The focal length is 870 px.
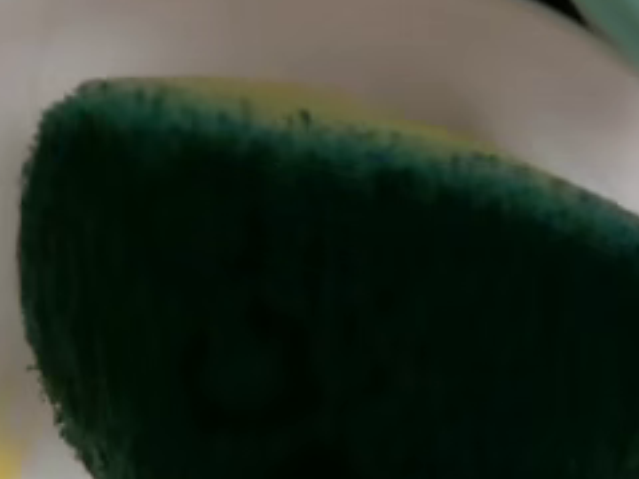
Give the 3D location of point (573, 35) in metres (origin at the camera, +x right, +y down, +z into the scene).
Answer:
(0.034, -0.027, 0.114)

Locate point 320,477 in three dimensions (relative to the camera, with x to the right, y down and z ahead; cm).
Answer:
(0.0, 1.5, 5.3)

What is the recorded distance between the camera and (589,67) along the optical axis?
117 millimetres

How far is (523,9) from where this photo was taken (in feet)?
0.367

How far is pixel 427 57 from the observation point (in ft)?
0.380

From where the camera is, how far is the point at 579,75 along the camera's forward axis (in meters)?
0.117

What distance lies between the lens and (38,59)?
0.105m

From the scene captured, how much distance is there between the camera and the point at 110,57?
0.107 meters

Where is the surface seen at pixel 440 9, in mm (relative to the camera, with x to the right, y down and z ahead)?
(15, -29, 111)

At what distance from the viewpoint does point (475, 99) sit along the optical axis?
0.392 feet

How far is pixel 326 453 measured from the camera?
0.175ft

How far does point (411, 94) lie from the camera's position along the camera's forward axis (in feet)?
0.389
